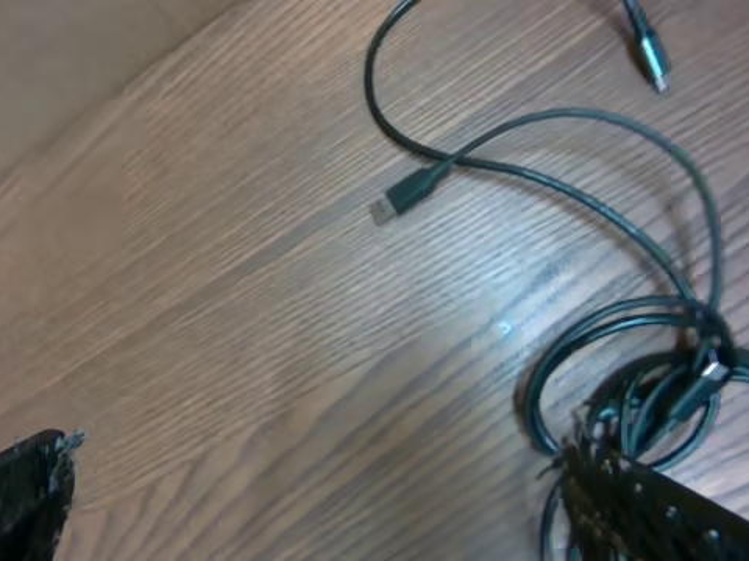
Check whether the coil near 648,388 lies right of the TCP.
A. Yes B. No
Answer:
A. Yes
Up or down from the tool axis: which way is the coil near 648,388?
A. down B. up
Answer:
A. down
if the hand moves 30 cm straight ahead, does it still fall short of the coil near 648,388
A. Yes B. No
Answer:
B. No
